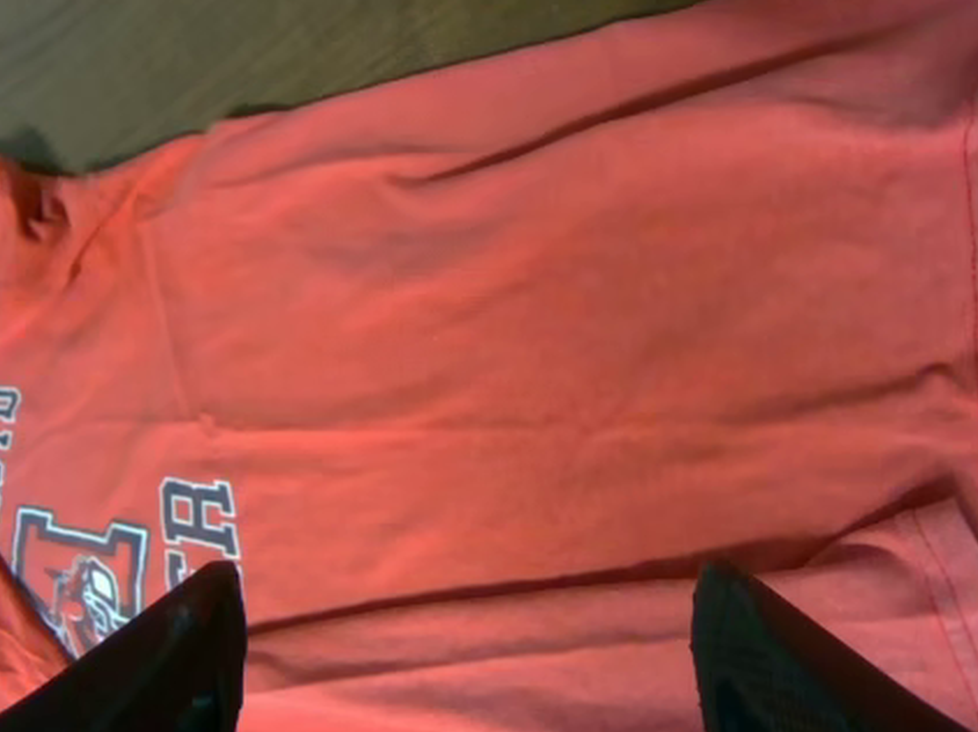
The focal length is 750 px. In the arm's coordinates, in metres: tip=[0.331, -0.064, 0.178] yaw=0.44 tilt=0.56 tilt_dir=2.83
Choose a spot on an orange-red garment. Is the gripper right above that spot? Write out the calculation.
Orange-red garment: pixel (575, 316)
Going straight down, the gripper lands at: (690, 417)
Offset right in the image ≈ -0.042 m
Offset up in the image ≈ 0.035 m
Image right, in the arm's axes = (cos(yaw), sin(yaw)) = (cos(0.44), sin(0.44)) = (0.905, 0.426)
Image up, in the arm's axes = (-sin(yaw), cos(yaw)) = (-0.426, 0.905)
Move = offset right × image right + offset up × image up = -0.042 × (0.905, 0.426) + 0.035 × (-0.426, 0.905) = (-0.053, 0.014) m
New position = tip + move = (0.331, -0.064) + (-0.053, 0.014) = (0.278, -0.050) m
Distance to move = √((-0.053)² + 0.014²) = 0.055 m
Lined up (within 0.02 m)? 0.055 ≥ 0.02, so no
